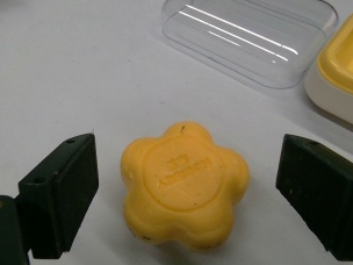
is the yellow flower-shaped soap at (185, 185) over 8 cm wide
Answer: No.
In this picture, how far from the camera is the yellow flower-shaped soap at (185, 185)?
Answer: 11 cm.
